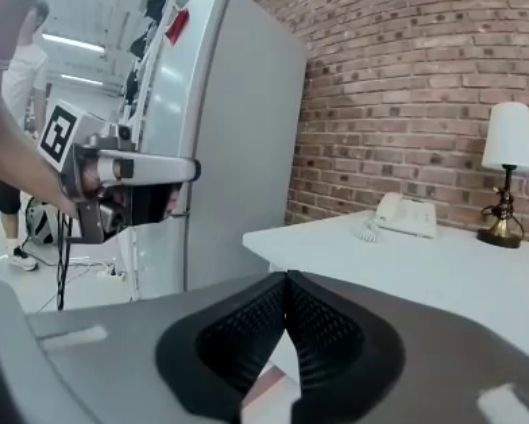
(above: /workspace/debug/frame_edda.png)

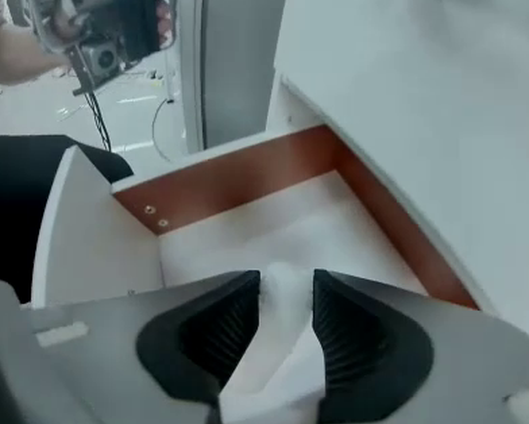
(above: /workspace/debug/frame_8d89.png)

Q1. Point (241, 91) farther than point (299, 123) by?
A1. Approx. 320 mm

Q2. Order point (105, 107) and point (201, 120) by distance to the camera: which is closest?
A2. Point (201, 120)

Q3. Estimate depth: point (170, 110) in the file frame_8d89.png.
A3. Approx. 875 mm

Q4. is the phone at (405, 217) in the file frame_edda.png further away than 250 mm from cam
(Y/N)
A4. Y

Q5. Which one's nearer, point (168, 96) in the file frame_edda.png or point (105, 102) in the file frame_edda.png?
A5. Point (168, 96) in the file frame_edda.png

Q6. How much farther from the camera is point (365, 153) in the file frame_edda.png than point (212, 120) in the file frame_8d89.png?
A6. 186 mm

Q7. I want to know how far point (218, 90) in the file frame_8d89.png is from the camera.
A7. Approx. 485 mm

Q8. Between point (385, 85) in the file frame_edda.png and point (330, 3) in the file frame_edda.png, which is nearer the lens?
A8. Point (385, 85) in the file frame_edda.png

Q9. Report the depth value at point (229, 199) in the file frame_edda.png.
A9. Approx. 732 mm

